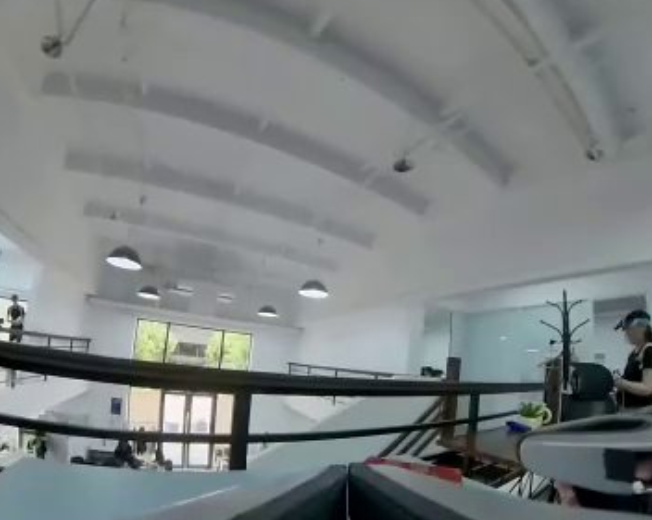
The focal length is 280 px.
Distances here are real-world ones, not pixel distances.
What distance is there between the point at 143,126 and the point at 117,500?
4.247 metres

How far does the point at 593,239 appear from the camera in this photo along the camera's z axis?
7.880ft

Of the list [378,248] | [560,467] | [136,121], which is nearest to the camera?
[560,467]

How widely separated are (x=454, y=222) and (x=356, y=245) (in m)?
2.072

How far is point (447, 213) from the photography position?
4547 millimetres

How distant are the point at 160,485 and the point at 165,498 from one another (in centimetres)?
6.9

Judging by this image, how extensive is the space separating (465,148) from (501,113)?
0.587 m

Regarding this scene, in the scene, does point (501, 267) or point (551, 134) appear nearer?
point (551, 134)

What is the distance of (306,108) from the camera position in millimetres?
3247

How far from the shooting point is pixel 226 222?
5370mm

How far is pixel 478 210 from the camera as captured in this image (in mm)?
4002

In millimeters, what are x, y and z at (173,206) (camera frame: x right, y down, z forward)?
(-2694, -1043, 4816)

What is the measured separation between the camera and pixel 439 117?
9.596 ft

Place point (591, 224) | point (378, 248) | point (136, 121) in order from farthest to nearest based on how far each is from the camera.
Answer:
point (378, 248) > point (136, 121) > point (591, 224)

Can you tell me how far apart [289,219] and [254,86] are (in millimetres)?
2450

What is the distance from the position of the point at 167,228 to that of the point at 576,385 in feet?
19.603

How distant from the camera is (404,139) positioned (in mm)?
3516

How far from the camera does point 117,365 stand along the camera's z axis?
26.83 inches

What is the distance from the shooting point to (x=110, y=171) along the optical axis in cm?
382.0

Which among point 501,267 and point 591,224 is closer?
point 591,224

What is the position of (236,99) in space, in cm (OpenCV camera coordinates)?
(-103.4, -190.4, 315.2)

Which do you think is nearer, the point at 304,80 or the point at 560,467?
the point at 560,467

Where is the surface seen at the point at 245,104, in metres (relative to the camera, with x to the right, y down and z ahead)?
(-0.942, -1.861, 3.224)
